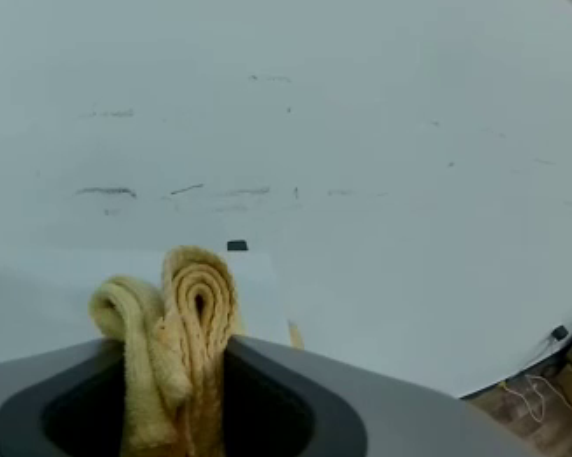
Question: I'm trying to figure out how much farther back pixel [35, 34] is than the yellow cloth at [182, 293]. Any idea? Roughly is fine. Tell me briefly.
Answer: by 0.07 m

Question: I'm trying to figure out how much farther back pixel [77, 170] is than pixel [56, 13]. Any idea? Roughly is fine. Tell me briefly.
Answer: by 0.09 m

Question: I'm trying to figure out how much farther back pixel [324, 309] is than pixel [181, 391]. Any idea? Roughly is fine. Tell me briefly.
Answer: by 0.38 m

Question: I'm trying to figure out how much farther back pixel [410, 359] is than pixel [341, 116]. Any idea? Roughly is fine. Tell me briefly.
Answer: by 0.33 m

